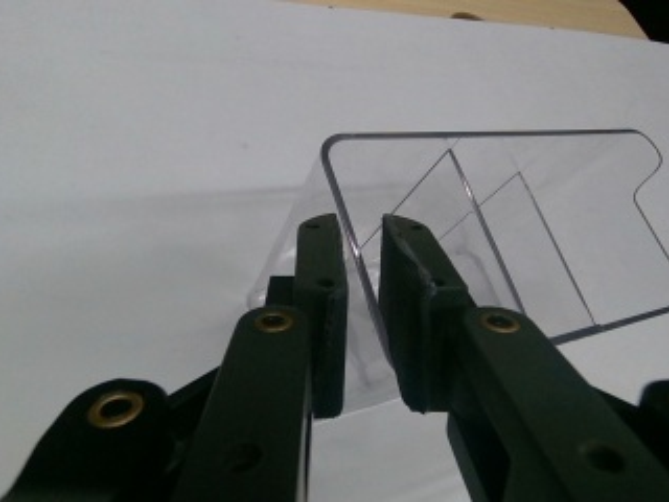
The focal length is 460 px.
How far is the spot at pixel (308, 86) from where the picture was taken, in meters? Answer: 0.260
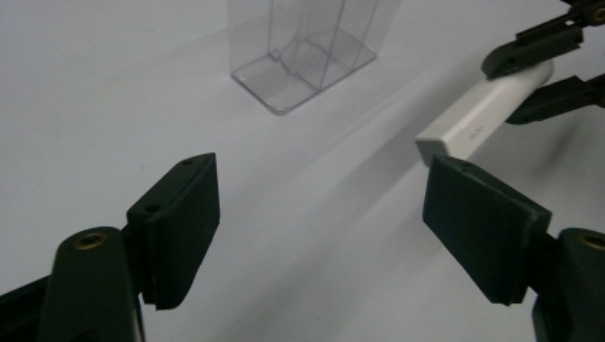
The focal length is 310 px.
How far is the spot at pixel (30, 244) from where the picture was taken, in meters? Answer: 0.152
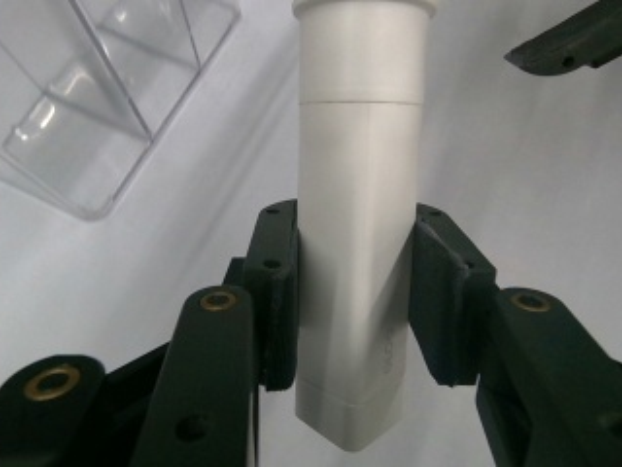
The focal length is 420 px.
How far is the spot at pixel (238, 137) from where the picture was taken, in meters? Answer: 0.188
